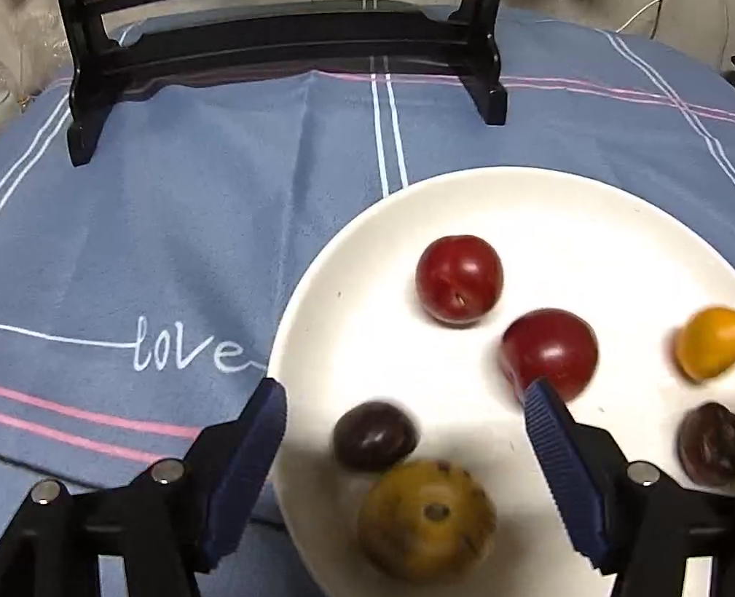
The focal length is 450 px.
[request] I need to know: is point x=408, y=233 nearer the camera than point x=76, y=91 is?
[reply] Yes
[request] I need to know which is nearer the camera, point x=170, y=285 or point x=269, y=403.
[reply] Point x=269, y=403
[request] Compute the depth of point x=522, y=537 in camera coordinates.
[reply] Around 148 mm
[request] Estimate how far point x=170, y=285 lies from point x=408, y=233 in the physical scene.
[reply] Around 121 mm
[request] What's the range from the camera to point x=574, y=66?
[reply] Around 375 mm
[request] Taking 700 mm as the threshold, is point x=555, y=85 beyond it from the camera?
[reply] No
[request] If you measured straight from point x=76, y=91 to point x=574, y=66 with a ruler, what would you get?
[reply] Around 459 mm
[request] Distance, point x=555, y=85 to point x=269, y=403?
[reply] Around 382 mm
